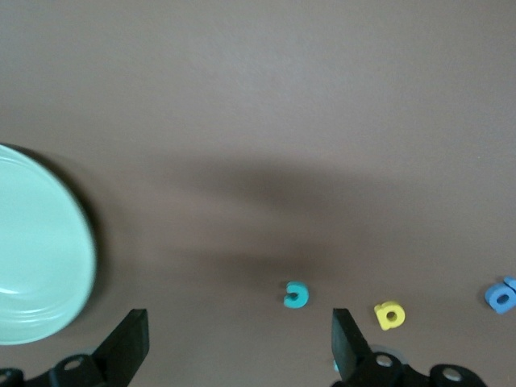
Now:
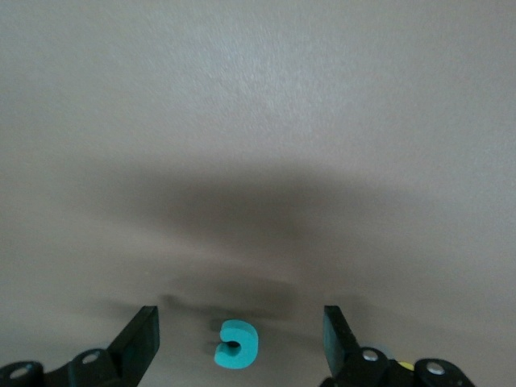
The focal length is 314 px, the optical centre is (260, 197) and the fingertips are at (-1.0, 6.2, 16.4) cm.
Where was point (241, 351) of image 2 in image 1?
[298, 297]
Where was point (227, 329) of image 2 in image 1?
[290, 286]
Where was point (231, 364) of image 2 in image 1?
[294, 305]
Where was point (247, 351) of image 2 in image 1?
[302, 297]
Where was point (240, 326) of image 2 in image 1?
[296, 284]
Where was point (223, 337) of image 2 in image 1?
[288, 291]
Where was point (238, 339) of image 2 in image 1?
[296, 291]
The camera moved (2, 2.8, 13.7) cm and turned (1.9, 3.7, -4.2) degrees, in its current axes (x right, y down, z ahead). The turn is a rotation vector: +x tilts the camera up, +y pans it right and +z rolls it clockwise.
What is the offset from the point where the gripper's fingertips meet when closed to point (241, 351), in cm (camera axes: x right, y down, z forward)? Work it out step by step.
Same point in image 1: (298, 297)
Lens distortion: small
With the camera's turn undone = (298, 297) rotated by (-1.9, -3.7, 4.2) degrees = (270, 310)
Shift in y = 310 − 351 = -41 px
Pixels from centre = 310 − 197 = 113 px
Depth = (focal length × move down − pixels from centre × move ahead) / shift = (314 × 2.8 − 113 × 13.7) / (-41) = (879.2 − 1548.1) / (-41) = -668.9 / (-41) = 16.3 cm
Right of the camera = (x − centre x) × depth / focal length = (241 − 260) × 16.3 / 314 = -1.0 cm
Down from the camera = (y − centre y) × depth / focal length = (351 − 197) × 16.3 / 314 = 8.0 cm
Offset = (right, down, depth) − fingertips = (-1.0, 8.0, 16.3) − (-1.0, 6.2, 16.4) = (0.0, 1.8, -0.1) cm
Would closing now pinch that exact spot? no
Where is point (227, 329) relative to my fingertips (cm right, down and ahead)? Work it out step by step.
Same point in image 1: (290, 286)
Lens distortion: small
With the camera's turn undone = (290, 286) rotated by (-1.9, -3.7, 4.2) degrees = (263, 298)
Shift in x = 263 − 227 = 36 px
Pixels from centre = 263 − 260 = 3 px
Depth = (focal length × move right − pixels from centre × move ahead) / shift = (314 × 2 − 3 × 13.7) / 36 = (628 − 41.1) / 36 = 586.9 / 36 = 16.3 cm
Right of the camera = (x − centre x) × depth / focal length = (227 − 260) × 16.3 / 314 = -1.7 cm
Down from the camera = (y − centre y) × depth / focal length = (329 − 197) × 16.3 / 314 = 6.9 cm
Offset = (right, down, depth) − fingertips = (-1.7, 6.9, 16.3) − (-1.0, 6.2, 16.4) = (-0.7, 0.7, -0.1) cm
Would closing now pinch that exact spot? yes
